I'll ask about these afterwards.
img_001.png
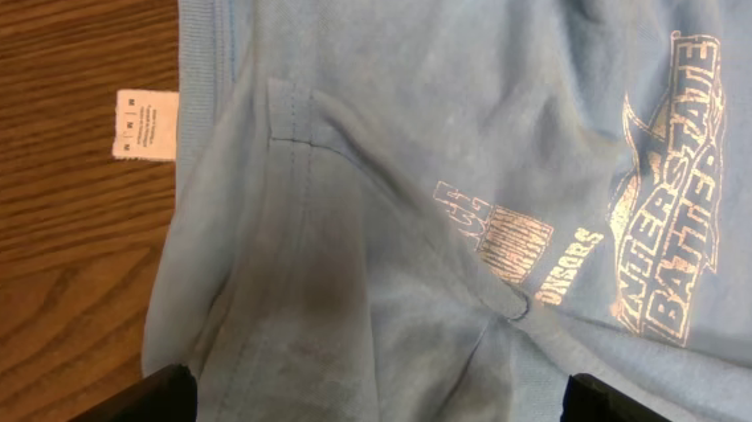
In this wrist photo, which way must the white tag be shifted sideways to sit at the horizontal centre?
right
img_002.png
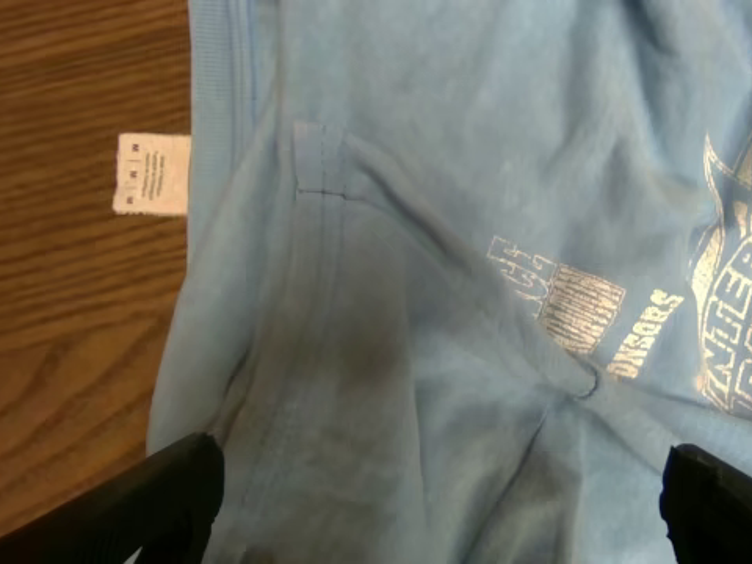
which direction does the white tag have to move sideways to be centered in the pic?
right
